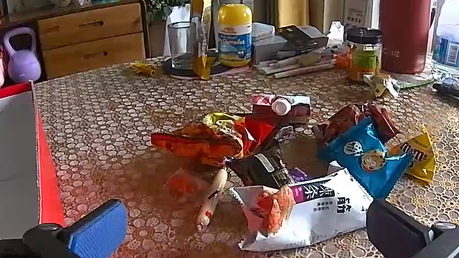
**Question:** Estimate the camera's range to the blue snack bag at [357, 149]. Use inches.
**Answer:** 13.8 inches.

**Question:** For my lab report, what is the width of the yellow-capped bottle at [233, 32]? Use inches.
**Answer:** 2.4 inches.

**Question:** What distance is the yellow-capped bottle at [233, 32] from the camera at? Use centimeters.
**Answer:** 63.8 centimeters.

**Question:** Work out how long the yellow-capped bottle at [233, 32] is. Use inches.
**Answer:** 4.4 inches.

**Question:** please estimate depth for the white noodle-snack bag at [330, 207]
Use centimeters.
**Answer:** 28.2 centimeters.

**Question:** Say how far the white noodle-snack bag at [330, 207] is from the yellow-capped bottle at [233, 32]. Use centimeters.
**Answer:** 42.5 centimeters.

